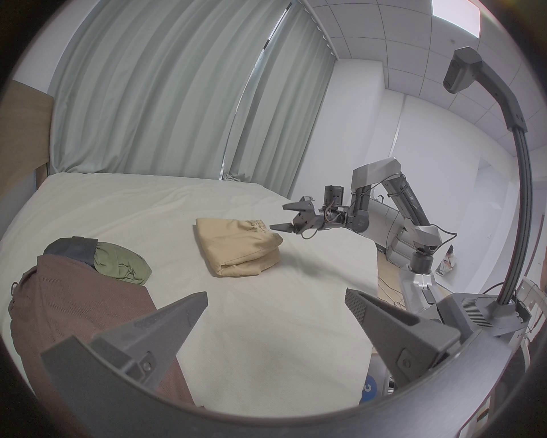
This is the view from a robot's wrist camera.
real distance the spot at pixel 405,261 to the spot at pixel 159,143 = 11.0 ft
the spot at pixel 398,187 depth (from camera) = 1.1 ft
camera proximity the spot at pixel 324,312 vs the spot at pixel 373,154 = The spot at pixel 324,312
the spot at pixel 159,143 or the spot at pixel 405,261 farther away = The spot at pixel 405,261
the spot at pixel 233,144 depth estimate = 4.4 ft
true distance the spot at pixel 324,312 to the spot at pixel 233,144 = 4.9 ft
